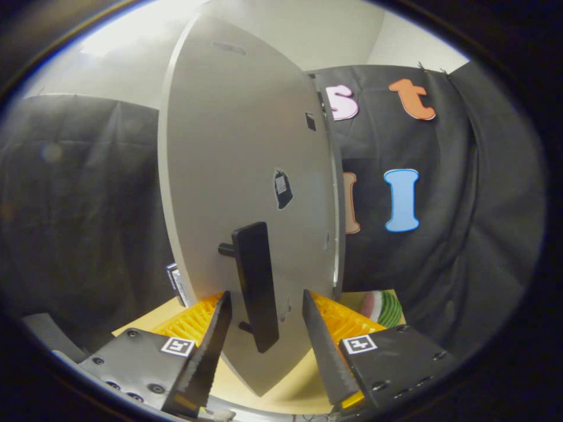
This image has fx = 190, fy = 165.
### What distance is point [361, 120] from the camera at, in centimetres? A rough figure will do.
70 cm.

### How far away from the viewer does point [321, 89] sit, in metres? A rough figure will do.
0.38 m.

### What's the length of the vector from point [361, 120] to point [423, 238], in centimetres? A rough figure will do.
66 cm.

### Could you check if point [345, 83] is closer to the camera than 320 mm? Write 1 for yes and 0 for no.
0

